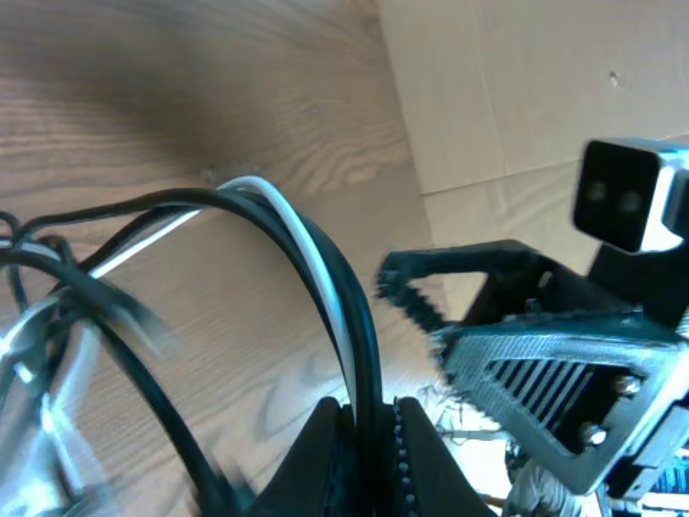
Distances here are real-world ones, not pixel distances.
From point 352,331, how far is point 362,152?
2.201 ft

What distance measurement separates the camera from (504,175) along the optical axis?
33.10 inches

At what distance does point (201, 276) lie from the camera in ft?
1.430

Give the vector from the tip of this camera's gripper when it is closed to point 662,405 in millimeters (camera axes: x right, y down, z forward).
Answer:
(98, 14, 49)

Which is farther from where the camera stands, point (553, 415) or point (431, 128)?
point (431, 128)

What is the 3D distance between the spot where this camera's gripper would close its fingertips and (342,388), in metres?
0.520

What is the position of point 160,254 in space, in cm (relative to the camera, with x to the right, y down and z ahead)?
(-15.5, -0.3, 40.2)

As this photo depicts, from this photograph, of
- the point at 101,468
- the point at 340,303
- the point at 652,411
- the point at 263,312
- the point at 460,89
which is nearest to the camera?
the point at 340,303

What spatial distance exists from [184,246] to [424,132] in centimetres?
60.1

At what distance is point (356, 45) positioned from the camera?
77.0 centimetres

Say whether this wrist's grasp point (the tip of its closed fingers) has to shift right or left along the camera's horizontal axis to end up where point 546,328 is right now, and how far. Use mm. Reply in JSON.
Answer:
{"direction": "right", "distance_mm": 59}

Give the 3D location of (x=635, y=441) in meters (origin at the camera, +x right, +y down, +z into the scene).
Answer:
(0.096, 0.060, 0.147)

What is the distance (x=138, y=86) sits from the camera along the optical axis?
0.407m

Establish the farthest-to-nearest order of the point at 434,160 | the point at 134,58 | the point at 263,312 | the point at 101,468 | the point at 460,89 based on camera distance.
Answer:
1. the point at 434,160
2. the point at 460,89
3. the point at 263,312
4. the point at 134,58
5. the point at 101,468

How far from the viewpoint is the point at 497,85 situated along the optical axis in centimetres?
80.4

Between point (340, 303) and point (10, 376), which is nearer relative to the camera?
point (340, 303)

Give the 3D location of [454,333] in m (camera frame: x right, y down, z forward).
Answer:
(0.032, 0.022, 0.136)

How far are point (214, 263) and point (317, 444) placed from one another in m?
0.398

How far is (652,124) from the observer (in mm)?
707

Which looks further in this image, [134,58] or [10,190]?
[134,58]

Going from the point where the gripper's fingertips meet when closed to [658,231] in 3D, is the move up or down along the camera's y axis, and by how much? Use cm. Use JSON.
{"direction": "up", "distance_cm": 4.4}

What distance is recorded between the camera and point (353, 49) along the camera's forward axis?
75.8 cm

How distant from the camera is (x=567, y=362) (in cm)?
14.1

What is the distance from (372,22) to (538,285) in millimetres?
765

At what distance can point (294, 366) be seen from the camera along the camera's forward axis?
0.528 m

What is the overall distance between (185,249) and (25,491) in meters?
0.206

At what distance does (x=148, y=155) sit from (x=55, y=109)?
7.6cm
